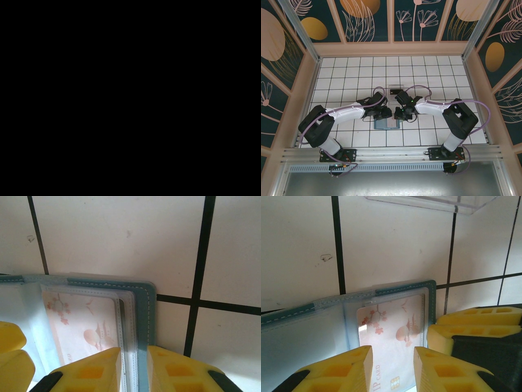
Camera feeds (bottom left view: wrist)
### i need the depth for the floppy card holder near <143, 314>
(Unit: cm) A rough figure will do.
9 centimetres

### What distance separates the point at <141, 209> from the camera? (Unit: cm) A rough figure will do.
7 centimetres

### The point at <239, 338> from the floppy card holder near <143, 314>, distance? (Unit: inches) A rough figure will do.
2 inches

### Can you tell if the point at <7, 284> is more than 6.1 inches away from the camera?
no

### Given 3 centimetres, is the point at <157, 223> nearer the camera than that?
no

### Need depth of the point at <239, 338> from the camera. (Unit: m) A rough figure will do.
0.08 metres

